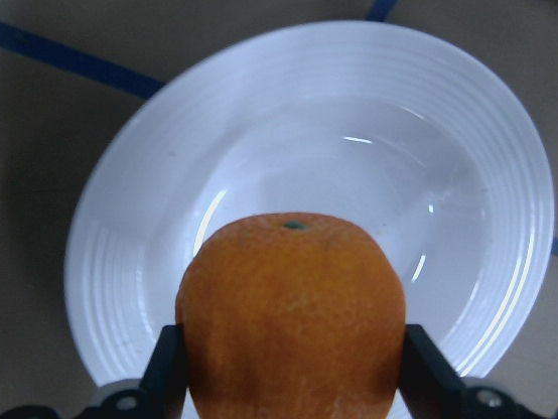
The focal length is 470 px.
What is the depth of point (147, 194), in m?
0.193
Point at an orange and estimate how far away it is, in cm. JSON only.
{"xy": [291, 297], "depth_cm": 12.3}
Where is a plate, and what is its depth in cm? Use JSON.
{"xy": [372, 124], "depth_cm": 20.7}
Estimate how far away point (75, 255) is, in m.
0.190
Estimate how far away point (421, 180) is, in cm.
22.6
